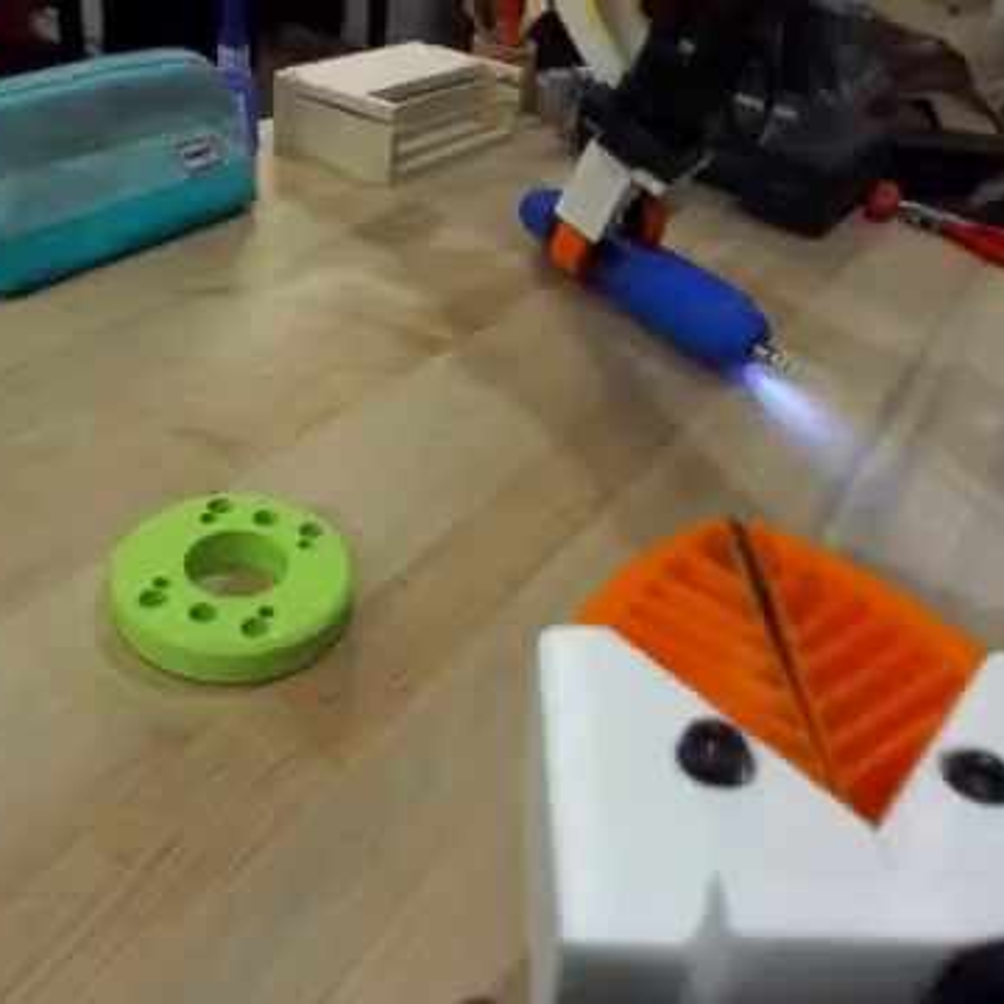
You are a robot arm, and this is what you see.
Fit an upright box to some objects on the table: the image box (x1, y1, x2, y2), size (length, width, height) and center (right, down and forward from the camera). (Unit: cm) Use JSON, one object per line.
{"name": "green round disc", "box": [109, 494, 351, 683], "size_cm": [8.6, 8.3, 2.1], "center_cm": [-10.1, 3.5, 38.2]}

